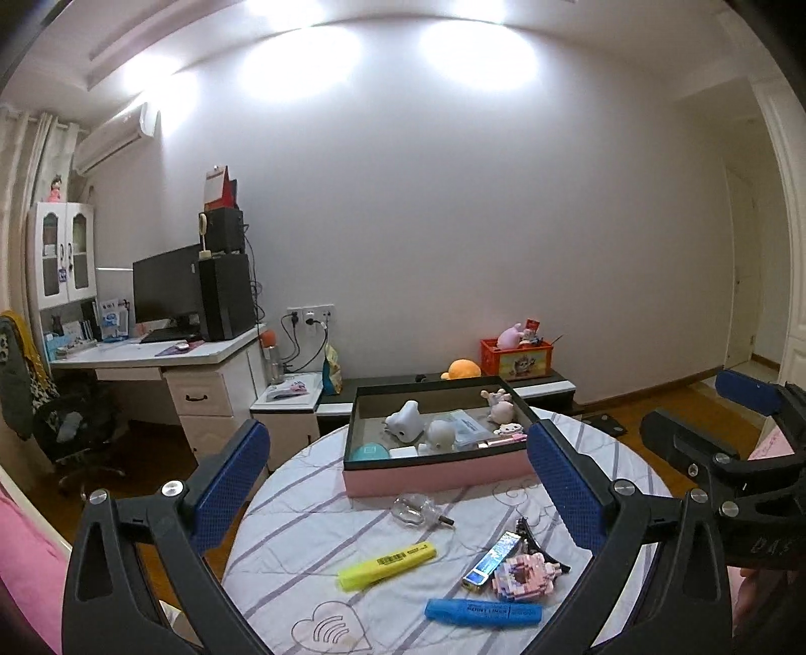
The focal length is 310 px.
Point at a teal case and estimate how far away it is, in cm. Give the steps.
Position in the image: (371, 452)
Edge pixels: (351, 452), (388, 450)
Size in pixels = √((388 − 351)² + (452 − 450)²) = 37 px
Actual size ≈ 5.0 cm
Distance from the camera = focal length × actual size ÷ size in pixels = 310 × 5.0 ÷ 37 = 41.9 cm
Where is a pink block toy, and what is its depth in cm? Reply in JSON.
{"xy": [524, 577], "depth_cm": 19.3}
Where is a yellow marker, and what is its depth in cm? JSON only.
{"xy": [387, 565], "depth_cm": 23.5}
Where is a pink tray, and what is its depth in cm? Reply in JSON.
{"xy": [439, 474], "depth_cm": 35.0}
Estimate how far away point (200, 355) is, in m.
0.973
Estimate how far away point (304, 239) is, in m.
1.419
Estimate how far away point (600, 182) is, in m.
1.377
